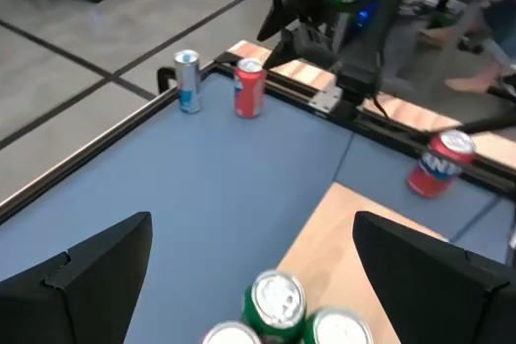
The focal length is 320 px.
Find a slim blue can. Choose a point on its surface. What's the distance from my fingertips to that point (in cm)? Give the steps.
Where the fingertips would meet: pixel (253, 226), depth ≈ 11.0 cm
Slim blue can: pixel (186, 58), depth ≈ 67.5 cm
Ahead = object depth - fingertip depth = 67.5 - 11.0 = 56.5 cm
Right of the fingertips ≈ -8.8 cm
Down from the fingertips ≈ -25.9 cm
Distance = √(ahead² + right² + down²) = √(56.5² + (-8.8)² + (-25.9)²) = 62.8 cm
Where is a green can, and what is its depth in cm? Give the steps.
Location: (274, 301)
Edges: (243, 306), (305, 306)
Apparent size = 305 - 243 = 62 px
Actual size ≈ 6.0 cm
Depth = focal length × actual size / apparent size = 320 × 6.0 / 62 = 31.0 cm
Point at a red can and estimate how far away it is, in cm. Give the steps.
Location: (433, 173)
Edges: (415, 190), (465, 134)
Apparent size = √((465 - 415)² + (190 - 134)²) = 75 px
Actual size ≈ 12.7 cm
Depth = focal length × actual size / apparent size = 320 × 12.7 / 75 = 54.2 cm
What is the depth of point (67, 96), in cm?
220.6
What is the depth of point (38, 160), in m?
1.79
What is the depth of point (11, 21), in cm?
299.5
